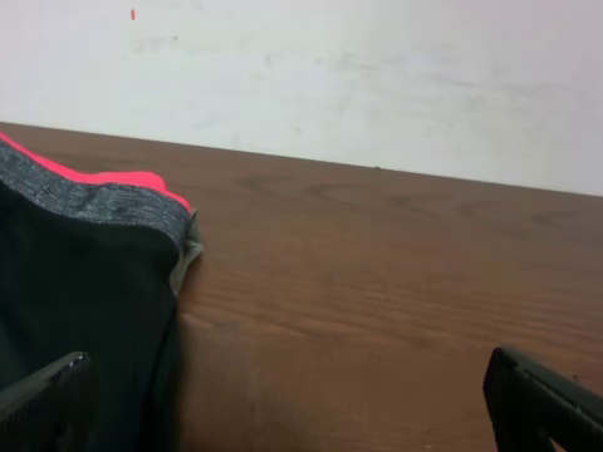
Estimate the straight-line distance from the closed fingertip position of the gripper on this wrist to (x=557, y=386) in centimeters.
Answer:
5.5

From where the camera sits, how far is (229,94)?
55.5cm

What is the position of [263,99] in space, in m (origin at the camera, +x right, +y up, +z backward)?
(-0.053, 0.173, -0.559)

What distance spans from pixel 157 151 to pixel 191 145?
53 millimetres

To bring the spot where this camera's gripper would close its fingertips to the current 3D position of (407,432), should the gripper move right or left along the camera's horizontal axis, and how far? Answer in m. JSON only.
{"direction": "right", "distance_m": 0.074}

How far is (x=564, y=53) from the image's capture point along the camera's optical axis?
1.754ft

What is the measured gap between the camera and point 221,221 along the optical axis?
438 millimetres

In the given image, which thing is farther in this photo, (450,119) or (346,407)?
(450,119)

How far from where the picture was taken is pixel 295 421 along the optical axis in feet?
0.851

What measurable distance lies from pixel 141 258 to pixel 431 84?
0.464 m

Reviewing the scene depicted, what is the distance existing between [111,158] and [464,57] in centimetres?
47.7

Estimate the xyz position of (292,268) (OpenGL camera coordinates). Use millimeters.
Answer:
(-10, -40, -390)

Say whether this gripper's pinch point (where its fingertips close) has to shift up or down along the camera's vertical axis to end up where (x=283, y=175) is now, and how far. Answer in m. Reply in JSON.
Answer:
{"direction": "up", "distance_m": 0.103}

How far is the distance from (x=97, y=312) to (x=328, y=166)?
0.447 meters

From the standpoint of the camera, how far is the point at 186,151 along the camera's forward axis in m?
0.572

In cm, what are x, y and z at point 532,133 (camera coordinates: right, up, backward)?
(32.7, 13.1, -59.2)

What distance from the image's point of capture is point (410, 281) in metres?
0.401

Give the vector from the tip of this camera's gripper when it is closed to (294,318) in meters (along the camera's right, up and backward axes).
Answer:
(-0.001, -0.042, -0.241)

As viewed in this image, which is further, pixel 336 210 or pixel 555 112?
pixel 555 112

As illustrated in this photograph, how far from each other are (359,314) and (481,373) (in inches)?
4.01

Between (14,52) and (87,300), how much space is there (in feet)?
1.642

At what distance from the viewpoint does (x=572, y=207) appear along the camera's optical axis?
0.606 m

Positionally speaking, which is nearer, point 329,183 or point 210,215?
point 210,215

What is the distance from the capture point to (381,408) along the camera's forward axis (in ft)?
0.911

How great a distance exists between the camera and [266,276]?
0.373 metres

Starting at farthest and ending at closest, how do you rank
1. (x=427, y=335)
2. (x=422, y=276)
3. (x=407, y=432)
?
(x=422, y=276) > (x=427, y=335) > (x=407, y=432)

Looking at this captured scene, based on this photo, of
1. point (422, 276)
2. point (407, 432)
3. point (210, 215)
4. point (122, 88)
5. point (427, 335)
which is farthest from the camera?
point (122, 88)
